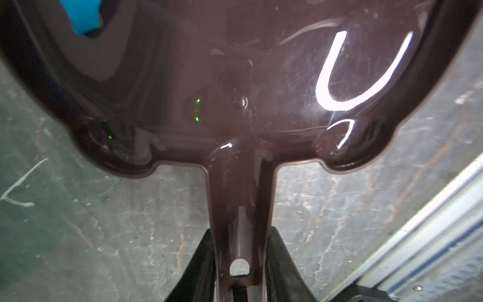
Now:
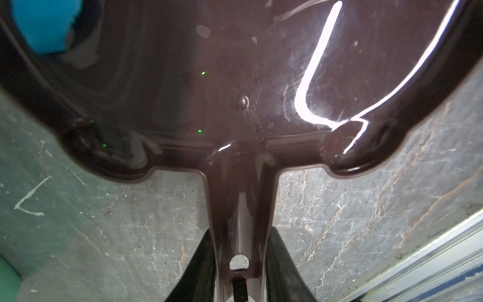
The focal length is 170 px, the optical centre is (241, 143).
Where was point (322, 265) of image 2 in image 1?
[320, 247]
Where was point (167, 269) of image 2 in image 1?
[164, 263]
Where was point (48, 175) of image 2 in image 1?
[43, 157]
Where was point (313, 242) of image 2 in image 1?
[311, 220]
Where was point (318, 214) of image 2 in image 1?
[315, 189]
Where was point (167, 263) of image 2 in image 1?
[165, 255]
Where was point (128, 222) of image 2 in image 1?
[126, 208]
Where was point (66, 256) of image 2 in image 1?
[54, 255]
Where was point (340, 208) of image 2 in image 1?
[336, 182]
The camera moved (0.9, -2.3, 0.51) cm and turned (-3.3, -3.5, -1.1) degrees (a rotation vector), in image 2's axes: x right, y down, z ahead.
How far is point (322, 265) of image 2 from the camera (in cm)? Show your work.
In image 1: (320, 247)
Lens distortion: small, but non-square pixels can throw off triangulation
Depth: about 16.7 cm
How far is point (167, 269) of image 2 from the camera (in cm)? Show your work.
In image 1: (164, 263)
Lens distortion: small, but non-square pixels can throw off triangulation
Depth: about 19.0 cm
